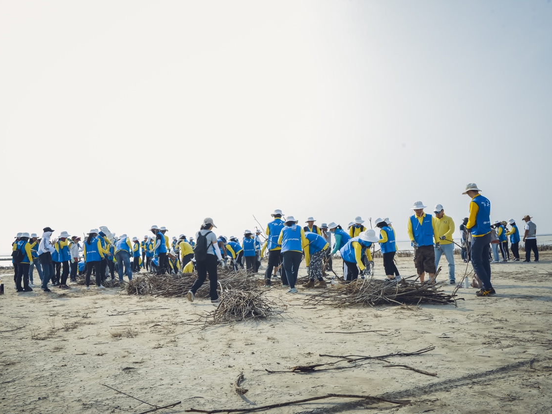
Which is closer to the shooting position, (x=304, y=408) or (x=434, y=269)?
(x=304, y=408)

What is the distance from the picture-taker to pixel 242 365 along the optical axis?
12.9ft

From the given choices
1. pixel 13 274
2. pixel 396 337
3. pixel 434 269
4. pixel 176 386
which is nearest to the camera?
pixel 176 386

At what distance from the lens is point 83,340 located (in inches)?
208

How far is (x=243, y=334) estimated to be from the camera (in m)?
5.35

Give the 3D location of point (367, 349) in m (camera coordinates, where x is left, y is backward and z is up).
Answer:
(-1.06, -4.29, -1.66)

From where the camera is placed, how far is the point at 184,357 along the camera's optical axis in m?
4.28

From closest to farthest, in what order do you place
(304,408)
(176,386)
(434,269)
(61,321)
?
(304,408), (176,386), (61,321), (434,269)

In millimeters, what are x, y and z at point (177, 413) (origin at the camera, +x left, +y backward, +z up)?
(772, -2851, -1618)

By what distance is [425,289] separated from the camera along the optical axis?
23.7 ft

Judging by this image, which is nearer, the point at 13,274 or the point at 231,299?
the point at 231,299

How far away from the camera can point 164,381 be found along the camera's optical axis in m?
3.52

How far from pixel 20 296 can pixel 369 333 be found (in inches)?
433

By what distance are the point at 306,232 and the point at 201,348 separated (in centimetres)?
715

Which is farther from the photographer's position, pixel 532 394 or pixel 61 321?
pixel 61 321

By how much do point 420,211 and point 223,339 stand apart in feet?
21.1

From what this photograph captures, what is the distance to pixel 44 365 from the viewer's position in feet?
13.6

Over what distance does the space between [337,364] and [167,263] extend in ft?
41.9

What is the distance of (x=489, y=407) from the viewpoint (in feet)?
9.09

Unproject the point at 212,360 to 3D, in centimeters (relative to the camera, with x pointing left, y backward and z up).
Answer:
(72, -413, -174)

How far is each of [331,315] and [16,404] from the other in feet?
15.4

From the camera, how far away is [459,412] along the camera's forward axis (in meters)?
2.70

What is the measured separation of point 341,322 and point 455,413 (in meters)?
3.22
